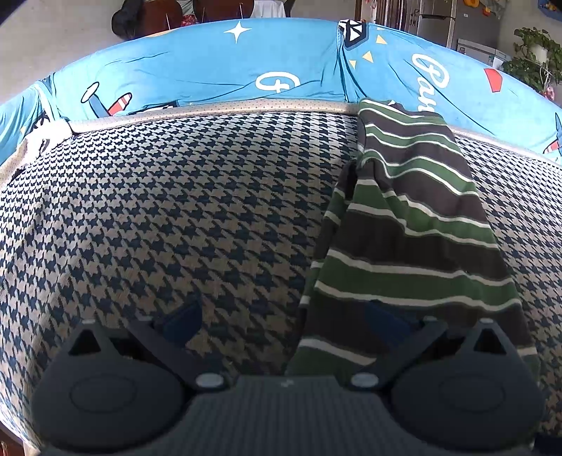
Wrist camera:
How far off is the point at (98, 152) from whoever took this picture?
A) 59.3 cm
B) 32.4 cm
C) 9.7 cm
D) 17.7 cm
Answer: B)
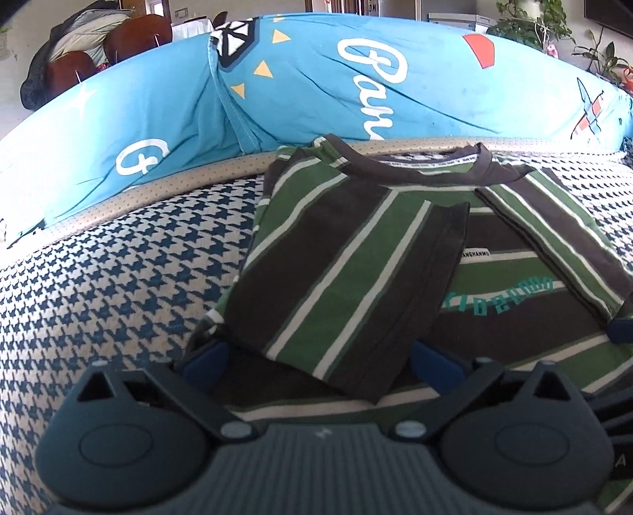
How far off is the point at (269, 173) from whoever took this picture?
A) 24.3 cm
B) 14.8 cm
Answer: A)
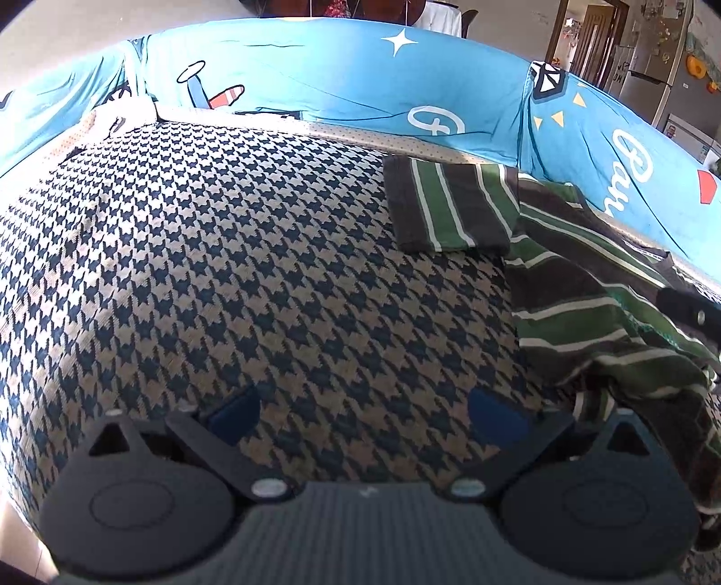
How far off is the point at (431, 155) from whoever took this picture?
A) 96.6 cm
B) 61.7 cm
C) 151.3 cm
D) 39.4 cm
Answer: D)
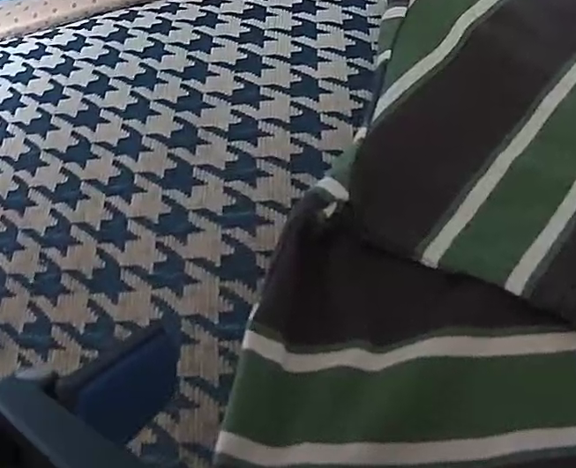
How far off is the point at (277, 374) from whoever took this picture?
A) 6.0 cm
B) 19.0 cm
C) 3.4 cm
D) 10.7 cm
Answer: B)
